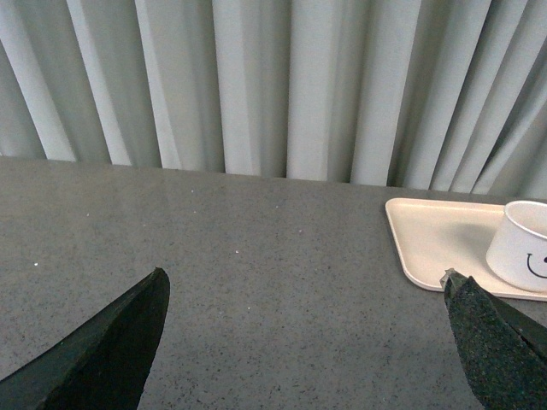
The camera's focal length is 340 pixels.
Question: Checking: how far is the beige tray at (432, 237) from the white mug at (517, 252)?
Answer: about 12.8 centimeters

